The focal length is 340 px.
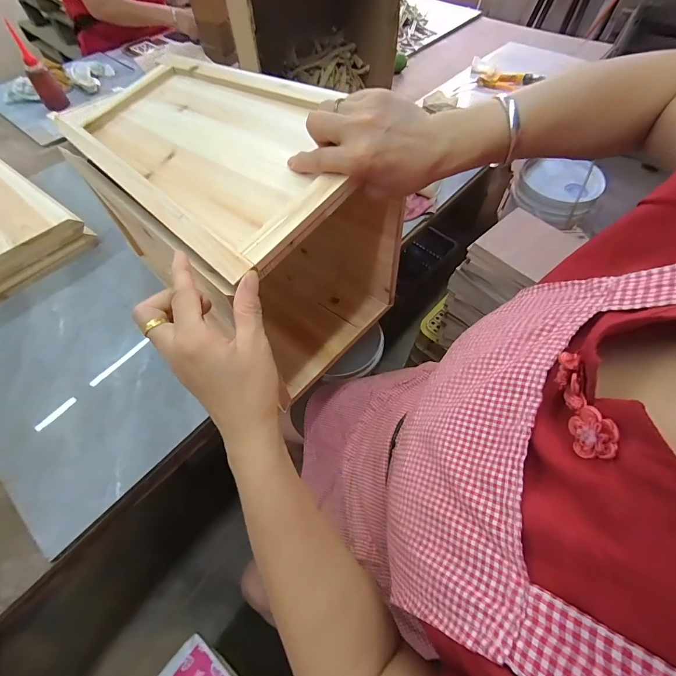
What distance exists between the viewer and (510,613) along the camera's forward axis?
15.2cm

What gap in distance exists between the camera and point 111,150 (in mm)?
422

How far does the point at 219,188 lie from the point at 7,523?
1.667 ft

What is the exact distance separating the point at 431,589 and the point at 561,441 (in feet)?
0.354

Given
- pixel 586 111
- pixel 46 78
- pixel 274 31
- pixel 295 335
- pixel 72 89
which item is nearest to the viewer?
pixel 586 111

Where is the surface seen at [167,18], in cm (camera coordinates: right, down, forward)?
(-54.7, -102.5, 107.4)

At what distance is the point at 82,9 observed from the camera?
1074 mm

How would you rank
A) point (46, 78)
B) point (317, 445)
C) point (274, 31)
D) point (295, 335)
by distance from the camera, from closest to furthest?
1. point (295, 335)
2. point (317, 445)
3. point (274, 31)
4. point (46, 78)

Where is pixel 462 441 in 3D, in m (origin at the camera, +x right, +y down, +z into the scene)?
(0.082, 0.069, 0.221)

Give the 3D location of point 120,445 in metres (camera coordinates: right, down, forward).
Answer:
(-0.306, 0.151, 0.470)

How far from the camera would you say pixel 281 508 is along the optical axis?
0.249 metres

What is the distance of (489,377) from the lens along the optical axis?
0.228 m

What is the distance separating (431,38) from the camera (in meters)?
1.189

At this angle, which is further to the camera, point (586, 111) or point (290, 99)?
point (290, 99)

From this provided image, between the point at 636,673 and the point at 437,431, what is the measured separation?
0.137m

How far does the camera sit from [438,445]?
234 mm

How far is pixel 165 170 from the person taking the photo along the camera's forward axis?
1.283 ft

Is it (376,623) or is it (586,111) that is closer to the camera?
(376,623)

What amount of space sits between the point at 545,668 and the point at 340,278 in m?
0.523

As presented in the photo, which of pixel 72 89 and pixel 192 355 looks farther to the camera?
pixel 72 89

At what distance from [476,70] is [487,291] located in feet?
2.518

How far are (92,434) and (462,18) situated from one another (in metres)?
1.802

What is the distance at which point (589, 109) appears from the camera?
28.9 cm
